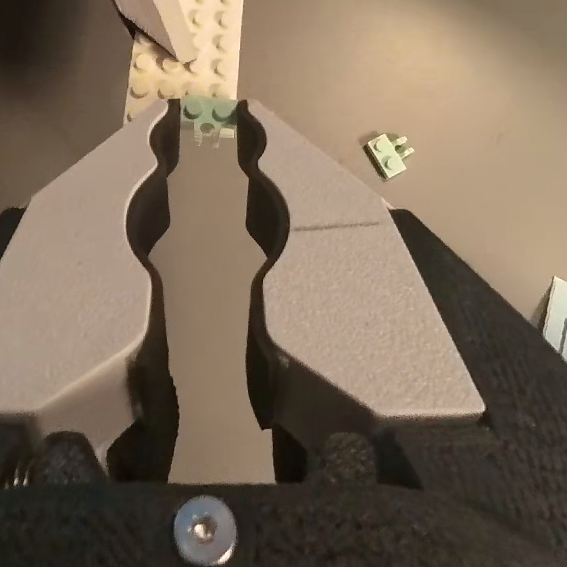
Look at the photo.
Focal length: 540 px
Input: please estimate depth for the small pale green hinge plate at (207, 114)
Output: 0.145 m or so.
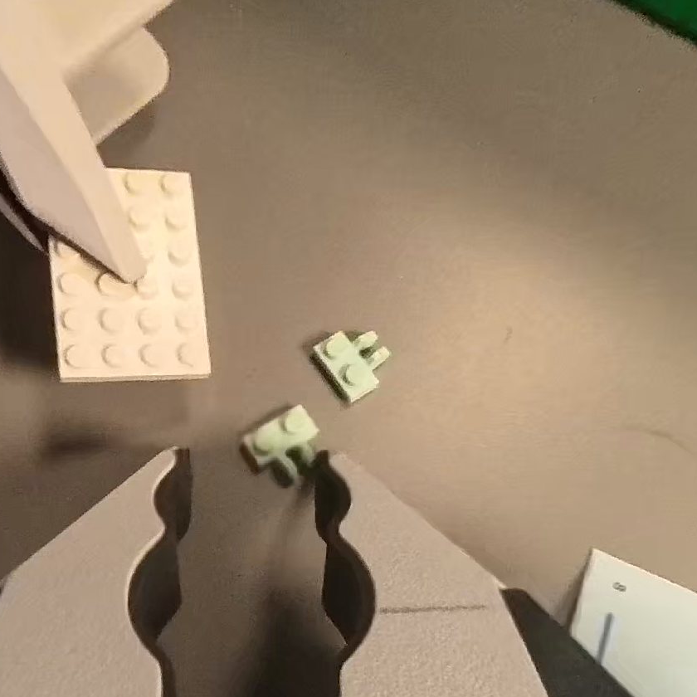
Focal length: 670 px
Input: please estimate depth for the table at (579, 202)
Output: 0.196 m or so.
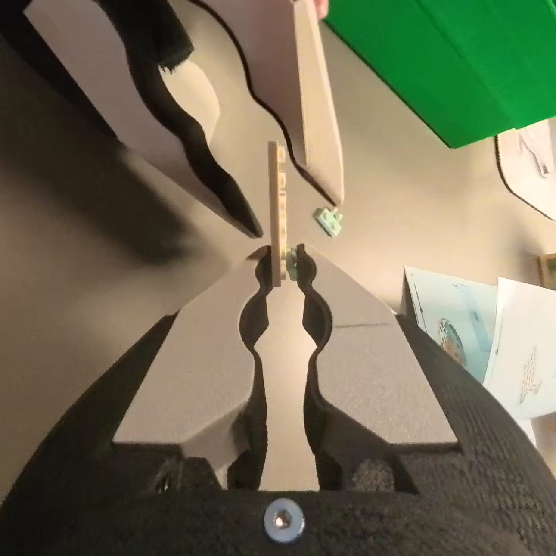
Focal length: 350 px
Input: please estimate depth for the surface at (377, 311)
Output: 0.096 m or so.
